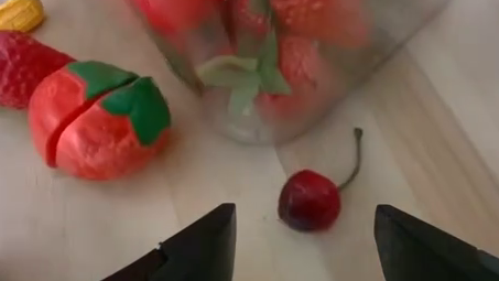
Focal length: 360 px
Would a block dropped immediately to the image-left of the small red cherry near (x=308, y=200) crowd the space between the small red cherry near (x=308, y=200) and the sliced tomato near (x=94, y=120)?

yes

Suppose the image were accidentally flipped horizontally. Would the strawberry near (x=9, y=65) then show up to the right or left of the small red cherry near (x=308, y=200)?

right

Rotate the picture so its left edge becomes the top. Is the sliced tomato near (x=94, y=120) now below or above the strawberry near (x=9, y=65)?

below

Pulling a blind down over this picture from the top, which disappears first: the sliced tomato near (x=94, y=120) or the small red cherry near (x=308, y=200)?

the sliced tomato

